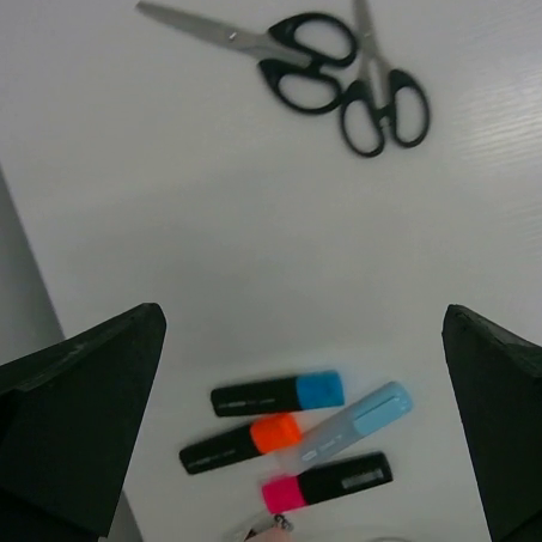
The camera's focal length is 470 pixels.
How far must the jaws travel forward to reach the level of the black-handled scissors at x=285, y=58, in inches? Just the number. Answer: 8.7
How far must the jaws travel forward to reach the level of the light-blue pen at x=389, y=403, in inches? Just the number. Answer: 2.1
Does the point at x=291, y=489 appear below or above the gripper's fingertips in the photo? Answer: Below.
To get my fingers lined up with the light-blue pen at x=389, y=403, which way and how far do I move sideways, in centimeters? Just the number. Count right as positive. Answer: +5.7
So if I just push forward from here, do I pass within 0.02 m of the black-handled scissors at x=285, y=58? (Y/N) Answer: N.
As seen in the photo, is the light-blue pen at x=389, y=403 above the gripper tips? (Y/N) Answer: N.
